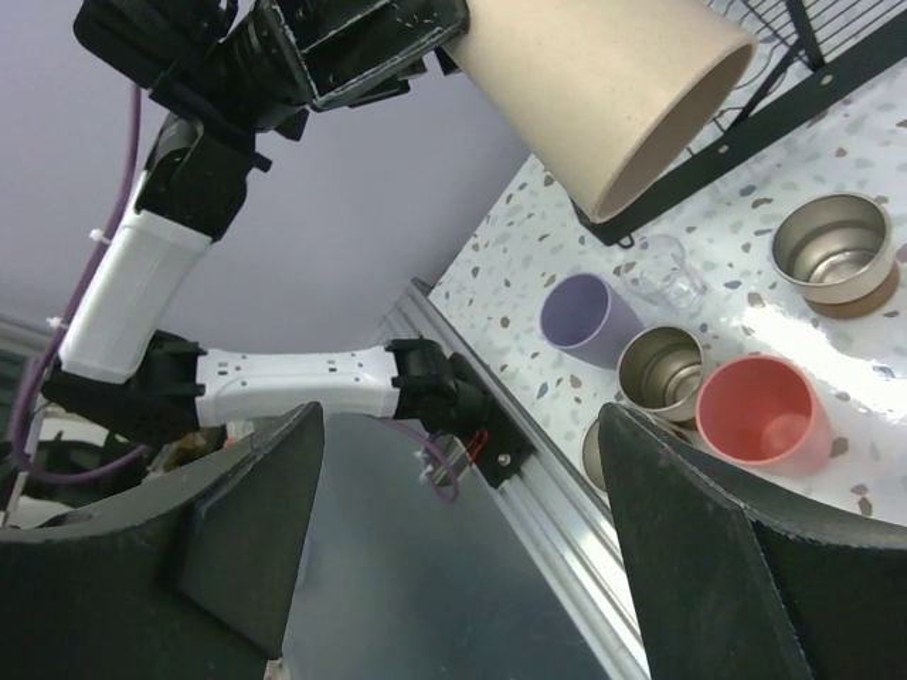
> When the wrist drifts left in the image from above the red-pink cup @ (760,414), is it going toward or away from the tan cup @ (605,84)?
Toward.
> Would telling the robot to swing its gripper rightward in the camera frame send it away from it or toward it, with respect to the tan cup @ (605,84)?
Toward it.
> If the photo were rotated 180 degrees, which side of the lavender cup @ (587,318) would the red-pink cup @ (760,414) be on, right or left?
Left.
> If the lavender cup @ (587,318) and the tan cup @ (605,84) were slid sideways until both sat on one line of sight from the camera, which would be hidden behind the other, the tan cup @ (605,84) or the lavender cup @ (587,318)?
The lavender cup.
> Tearing strips off a print of this image starting at its top, which of the tan cup @ (605,84) or the lavender cup @ (587,318) is torn away first?
The tan cup.
